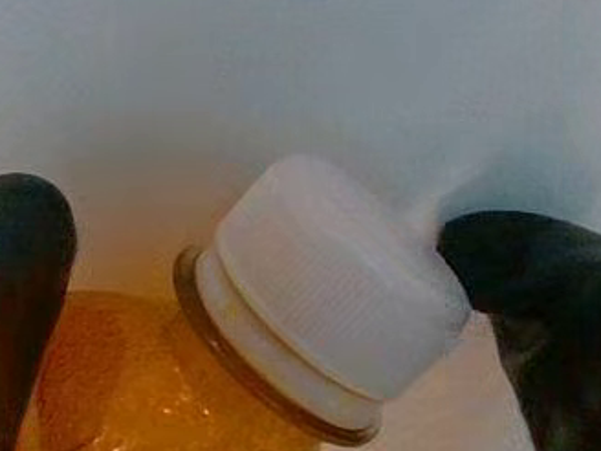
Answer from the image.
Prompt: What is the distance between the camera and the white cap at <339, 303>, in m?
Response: Approximately 0.079 m

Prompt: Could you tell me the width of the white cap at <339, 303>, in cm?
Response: Approximately 2.8 cm

